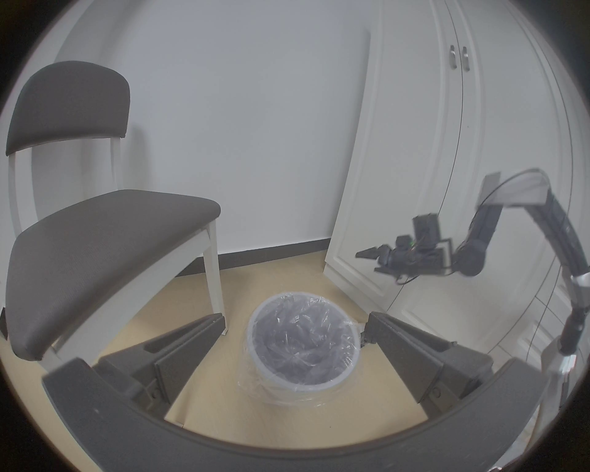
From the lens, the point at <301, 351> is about 360 millimetres away.
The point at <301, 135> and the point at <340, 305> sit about 807 millimetres from each other.
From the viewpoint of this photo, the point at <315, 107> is 619 millimetres away.
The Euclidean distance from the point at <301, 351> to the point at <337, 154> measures 911 millimetres.
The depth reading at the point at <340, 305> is 681 millimetres.
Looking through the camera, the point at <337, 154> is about 814 millimetres away.
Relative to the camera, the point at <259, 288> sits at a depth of 691 millimetres.
